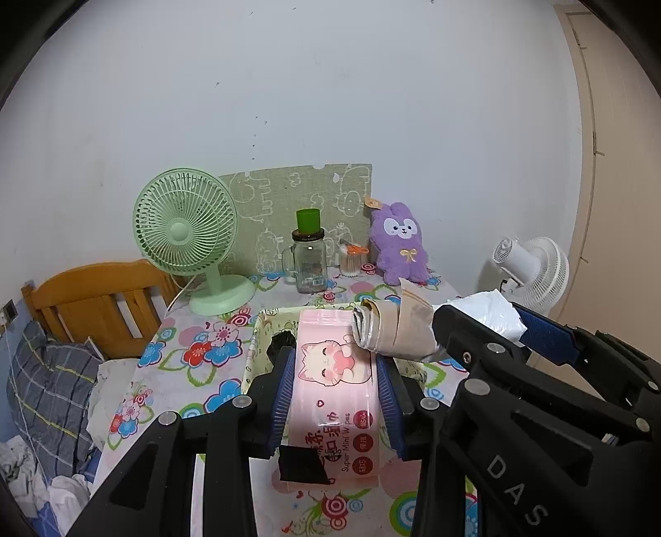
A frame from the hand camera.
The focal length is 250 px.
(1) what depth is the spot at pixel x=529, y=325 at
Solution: 11 cm
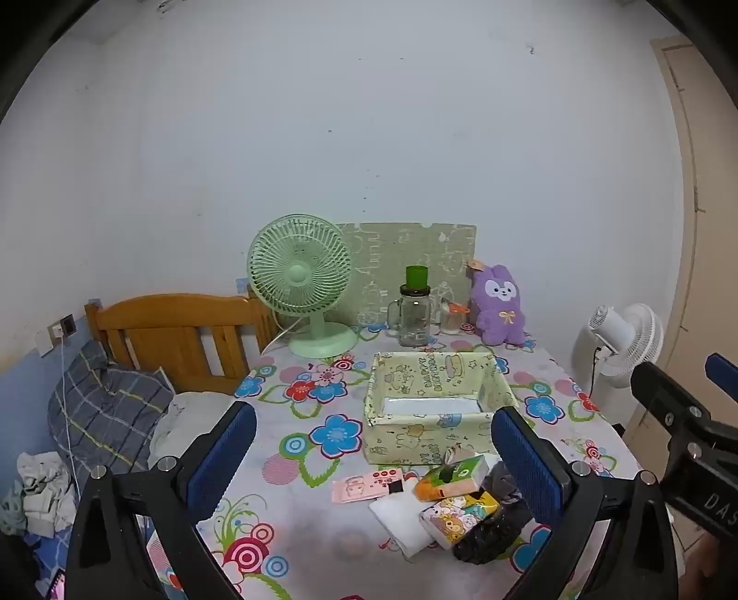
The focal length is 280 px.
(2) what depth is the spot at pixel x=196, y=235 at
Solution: 71 cm
